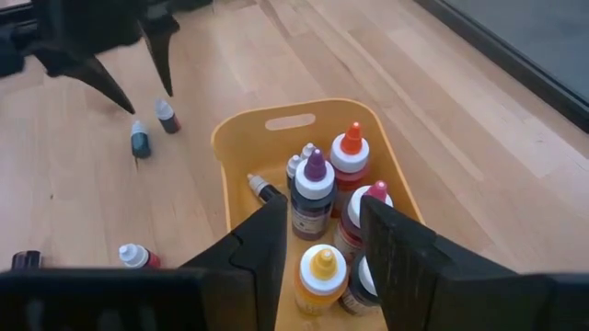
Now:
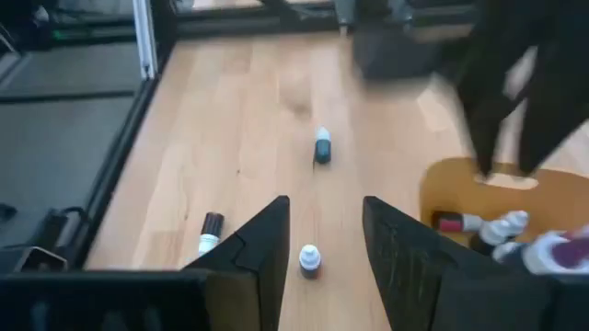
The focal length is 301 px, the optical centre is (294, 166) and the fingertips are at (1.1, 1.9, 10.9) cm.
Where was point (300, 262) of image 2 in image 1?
[124, 265]
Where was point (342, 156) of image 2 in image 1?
[163, 142]
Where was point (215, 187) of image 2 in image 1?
[25, 222]
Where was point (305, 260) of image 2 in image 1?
[124, 260]
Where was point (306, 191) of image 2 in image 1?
[133, 190]
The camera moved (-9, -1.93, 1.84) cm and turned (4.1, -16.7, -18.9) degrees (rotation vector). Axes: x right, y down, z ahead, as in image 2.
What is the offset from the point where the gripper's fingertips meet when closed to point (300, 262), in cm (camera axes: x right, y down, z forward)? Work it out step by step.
In image 1: (124, 265)
Lens distortion: small
Corrected for the turn = (124, 265) rotated by (-4.1, 16.7, 18.9) degrees = (200, 234)
Parallax in x = 200 − 300 = -100 px
Pixels from centre = 200 − 294 = -94 px
Depth = (focal length × move right − pixels from centre × move ahead) / parallax = (301 × (-9) − (-94) × 1.84) / (-100) = (-2709 − (-172.96)) / (-100) = -2536.04 / (-100) = 25.4 cm
Right of the camera = (x − centre x) × depth / focal length = (300 − 294) × 25.4 / 301 = 0.5 cm
Down from the camera = (y − centre y) × depth / focal length = (262 − 166) × 25.4 / 301 = 8.1 cm
Offset = (right, down, depth) − fingertips = (0.5, 8.1, 25.4) − (1.1, 1.9, 10.9) = (-0.6, 6.2, 14.5) cm
Between the fingers? no
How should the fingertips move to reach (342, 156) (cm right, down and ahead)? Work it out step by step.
In image 1: (163, 142)
Lens distortion: small
Corrected for the turn = (163, 142) rotated by (-4.1, 16.7, 18.9) degrees = (267, 140)
Parallax in x = 267 − 342 = -75 px
Pixels from centre = 267 − 294 = -27 px
Depth = (focal length × move right − pixels from centre × move ahead) / parallax = (301 × (-9) − (-27) × 1.84) / (-75) = (-2709 − (-49.68)) / (-75) = -2659.32 / (-75) = 35.5 cm
Right of the camera = (x − centre x) × depth / focal length = (342 − 294) × 35.5 / 301 = 5.7 cm
Down from the camera = (y − centre y) × depth / focal length = (156 − 166) × 35.5 / 301 = -1.2 cm
Offset = (right, down, depth) − fingertips = (5.7, -1.2, 35.5) − (1.1, 1.9, 10.9) = (4.6, -3.1, 24.6) cm
Between the fingers? no
